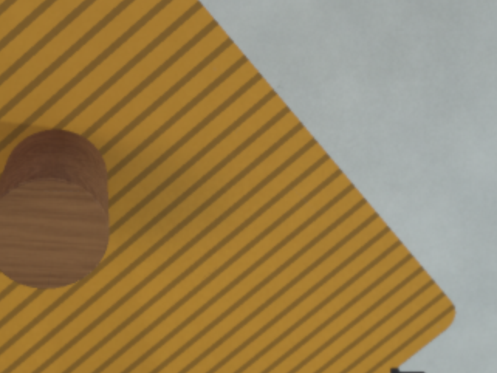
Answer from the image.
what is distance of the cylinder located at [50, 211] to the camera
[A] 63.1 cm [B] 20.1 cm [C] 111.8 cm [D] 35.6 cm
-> [B] 20.1 cm
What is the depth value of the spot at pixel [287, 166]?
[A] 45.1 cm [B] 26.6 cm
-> [B] 26.6 cm
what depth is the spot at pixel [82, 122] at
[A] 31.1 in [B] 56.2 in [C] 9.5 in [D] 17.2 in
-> [C] 9.5 in
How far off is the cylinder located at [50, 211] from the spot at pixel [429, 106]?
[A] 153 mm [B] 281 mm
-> [A] 153 mm
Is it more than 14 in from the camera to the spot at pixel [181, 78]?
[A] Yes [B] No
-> [B] No
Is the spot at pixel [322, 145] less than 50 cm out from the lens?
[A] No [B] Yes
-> [B] Yes
